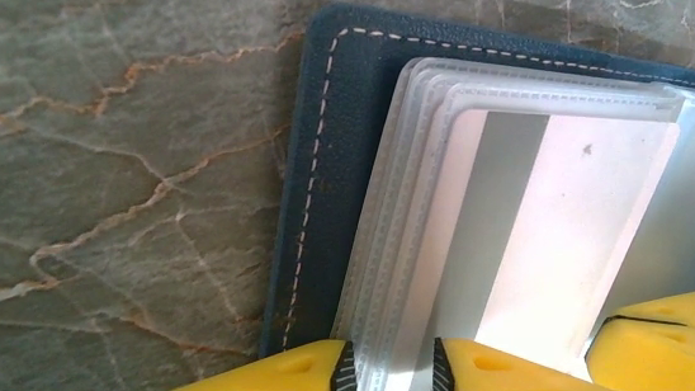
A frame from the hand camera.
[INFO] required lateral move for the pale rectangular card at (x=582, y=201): right
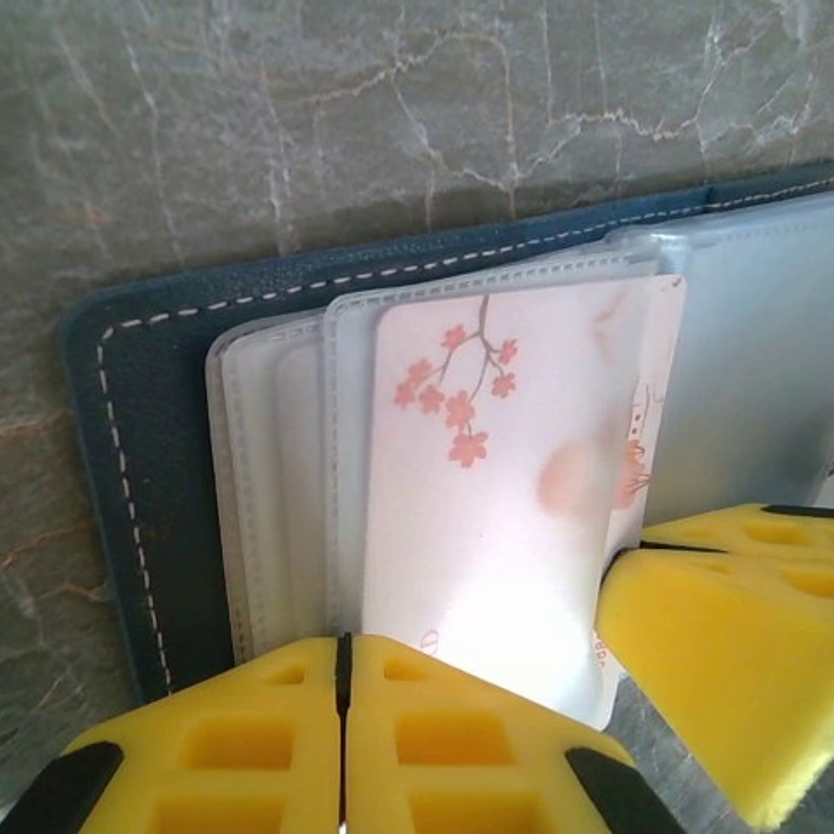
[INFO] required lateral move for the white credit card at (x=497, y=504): right
